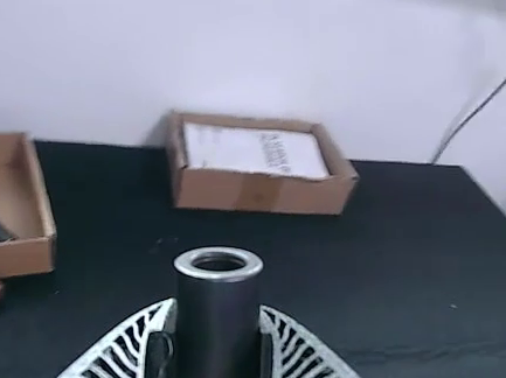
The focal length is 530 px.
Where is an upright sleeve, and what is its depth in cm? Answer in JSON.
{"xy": [217, 344], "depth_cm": 12.2}
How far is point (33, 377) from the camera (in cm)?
37.4
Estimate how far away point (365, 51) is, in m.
0.563
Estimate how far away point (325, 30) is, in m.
0.542
